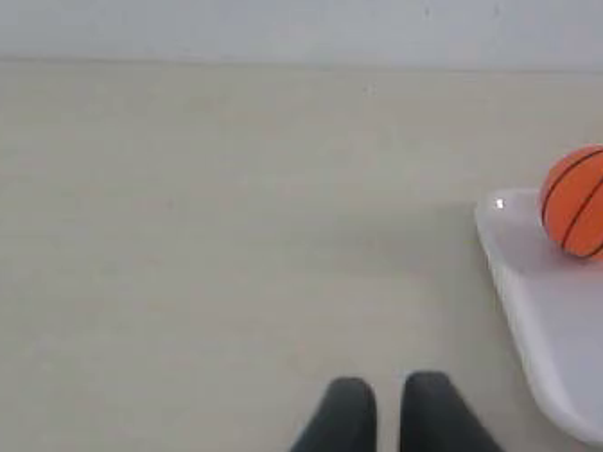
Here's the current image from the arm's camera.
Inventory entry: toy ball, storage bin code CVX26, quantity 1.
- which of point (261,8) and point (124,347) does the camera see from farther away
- point (261,8)
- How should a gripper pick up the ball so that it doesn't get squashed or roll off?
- Grip it gently around its middle.
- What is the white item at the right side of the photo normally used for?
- It looks like a tray, which is normally used for holding or carrying things.
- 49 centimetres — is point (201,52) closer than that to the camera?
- no
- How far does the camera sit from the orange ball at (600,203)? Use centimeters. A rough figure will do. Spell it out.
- forty-two centimetres
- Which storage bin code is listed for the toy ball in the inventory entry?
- The storage bin code listed for the toy ball is CVX26.
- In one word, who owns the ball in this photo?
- Unknown
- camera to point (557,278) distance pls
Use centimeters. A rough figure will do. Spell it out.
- forty-four centimetres
